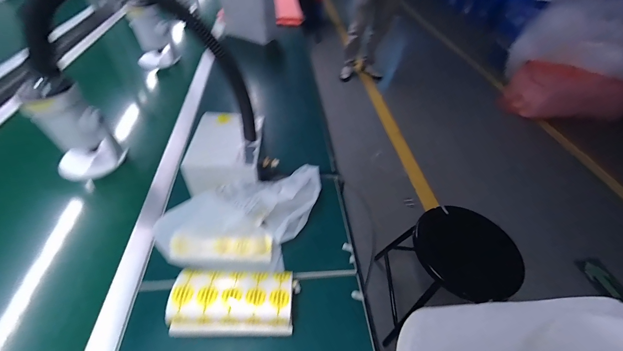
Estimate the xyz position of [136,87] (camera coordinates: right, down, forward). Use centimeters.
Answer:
(-81.2, -40.7, 126.9)

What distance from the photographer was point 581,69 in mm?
1728

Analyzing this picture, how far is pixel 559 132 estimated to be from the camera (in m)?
1.89

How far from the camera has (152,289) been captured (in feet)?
1.40

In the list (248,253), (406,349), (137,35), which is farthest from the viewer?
(137,35)

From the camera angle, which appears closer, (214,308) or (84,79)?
(214,308)

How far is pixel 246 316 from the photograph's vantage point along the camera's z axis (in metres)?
0.36

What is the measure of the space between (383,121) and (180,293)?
207.3 cm

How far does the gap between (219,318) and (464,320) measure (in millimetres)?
287

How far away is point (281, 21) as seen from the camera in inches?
44.67

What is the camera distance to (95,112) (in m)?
0.52

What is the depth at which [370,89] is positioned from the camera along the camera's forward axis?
2358 mm

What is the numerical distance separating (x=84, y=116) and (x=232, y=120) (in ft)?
0.86

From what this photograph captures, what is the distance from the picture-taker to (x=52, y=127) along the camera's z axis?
1.640 ft

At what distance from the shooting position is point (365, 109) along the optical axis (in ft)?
7.04

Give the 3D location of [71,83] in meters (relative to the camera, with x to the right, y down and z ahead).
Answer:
(-0.423, -0.162, 0.482)

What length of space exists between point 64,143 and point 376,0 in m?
2.05

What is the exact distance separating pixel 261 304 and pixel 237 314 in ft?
0.11

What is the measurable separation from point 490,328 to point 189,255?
412mm

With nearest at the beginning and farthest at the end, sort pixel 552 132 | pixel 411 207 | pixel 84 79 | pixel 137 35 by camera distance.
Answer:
1. pixel 137 35
2. pixel 84 79
3. pixel 411 207
4. pixel 552 132

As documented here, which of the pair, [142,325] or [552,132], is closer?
[142,325]

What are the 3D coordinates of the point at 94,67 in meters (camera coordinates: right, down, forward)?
(-0.900, -0.448, 1.135)

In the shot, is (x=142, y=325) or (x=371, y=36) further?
(x=371, y=36)
